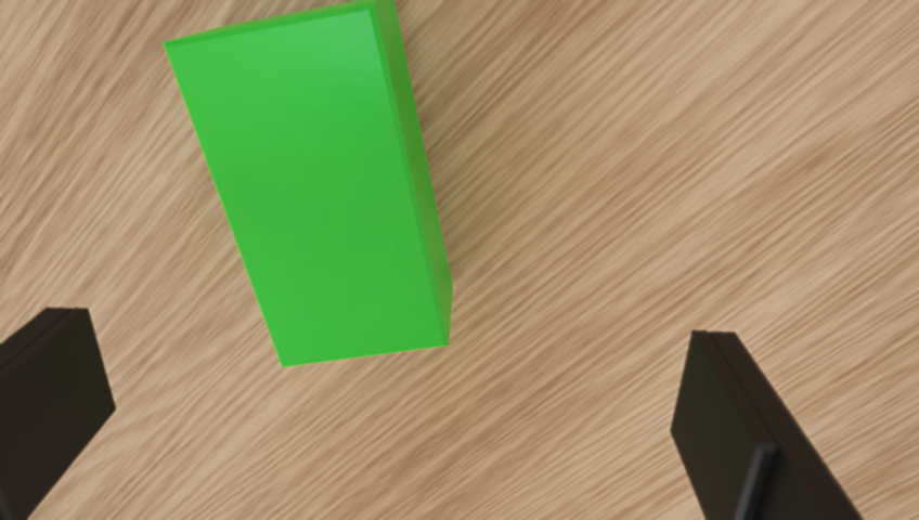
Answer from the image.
Is the gripper more to the left than the block at pixel (323, 178) is?
Answer: no
What distance lies between point (341, 170) and the tips of the gripper?
Answer: Distance from the claw tips to point (341, 170) is estimated at 6.9 centimetres.
Figure out whether point (263, 237) lies left or right of the hand.
Answer: Measured against the claw, point (263, 237) lies left.
Is point (567, 233) left or right of the robot hand?
Answer: For alignment with point (567, 233), the direction of travel is right.
